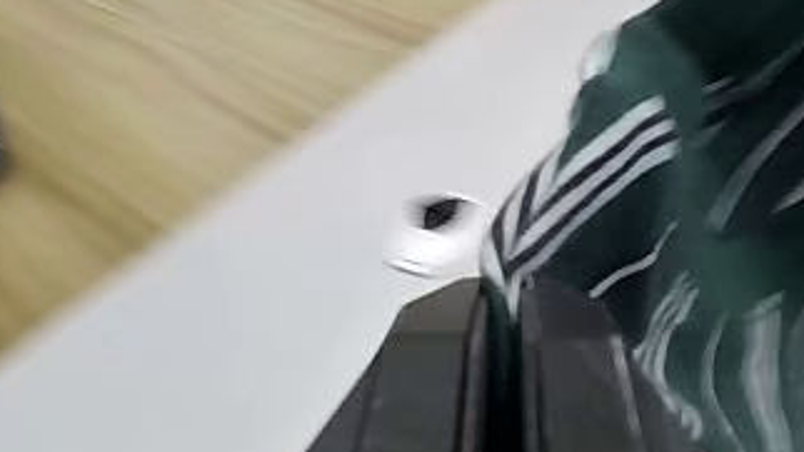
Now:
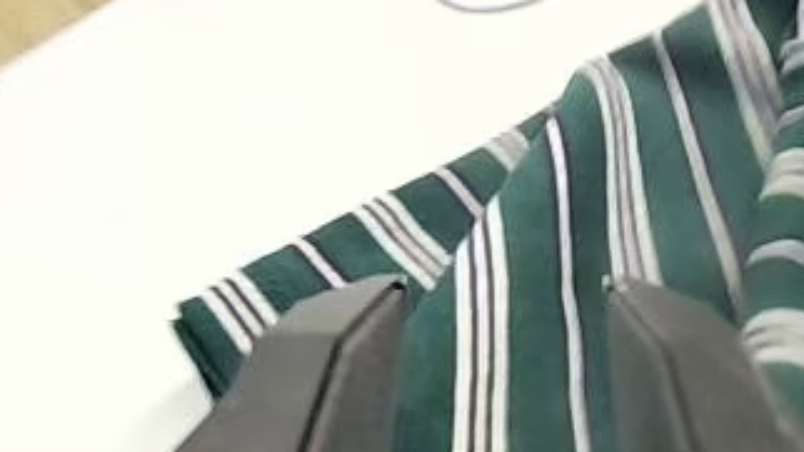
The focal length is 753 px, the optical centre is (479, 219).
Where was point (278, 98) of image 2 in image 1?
[282, 338]
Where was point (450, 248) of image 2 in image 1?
hidden
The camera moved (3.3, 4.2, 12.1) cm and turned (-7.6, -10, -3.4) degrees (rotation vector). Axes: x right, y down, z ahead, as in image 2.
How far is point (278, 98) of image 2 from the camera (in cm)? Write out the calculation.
Match in image 1: (282, 338)
Lens distortion: small
With the camera's turn undone = (282, 338) rotated by (7.6, 10, 3.4) degrees = (416, 227)
Shift in x = 416 − 278 = 138 px
Pixels from centre = 416 − 479 = -63 px
Depth = (focal length × move right − pixels from centre × move ahead) ÷ shift = (753 × 3.3 − (-63) × 12.1) ÷ 138 = (2484.9 − (-762.3)) ÷ 138 = 3247.2 ÷ 138 = 23.5 cm
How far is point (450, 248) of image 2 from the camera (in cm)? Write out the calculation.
Match in image 1: hidden, so can't triangulate
Estimated depth ≈ 16.2 cm
